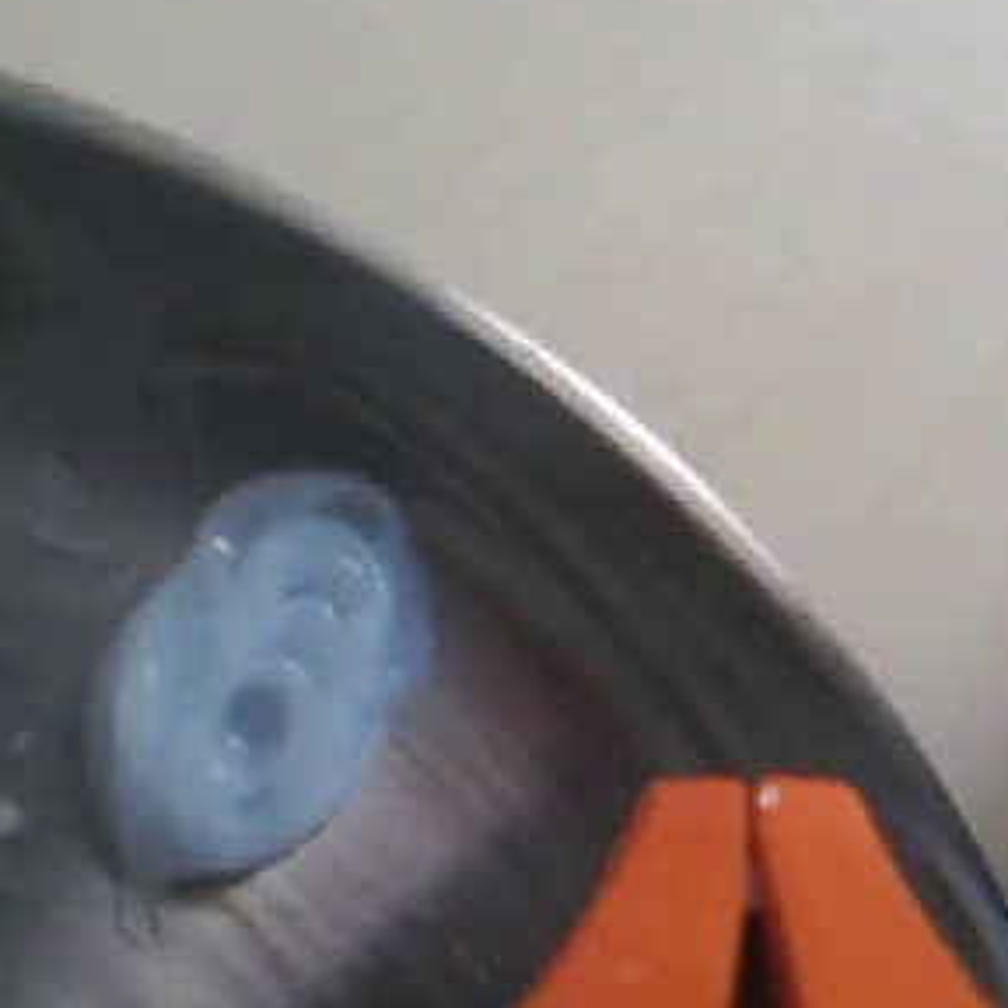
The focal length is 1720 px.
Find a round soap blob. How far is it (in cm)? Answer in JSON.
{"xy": [250, 691], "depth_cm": 14.6}
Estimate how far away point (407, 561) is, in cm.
15.1
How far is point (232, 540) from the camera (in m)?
0.147
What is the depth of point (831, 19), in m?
0.178
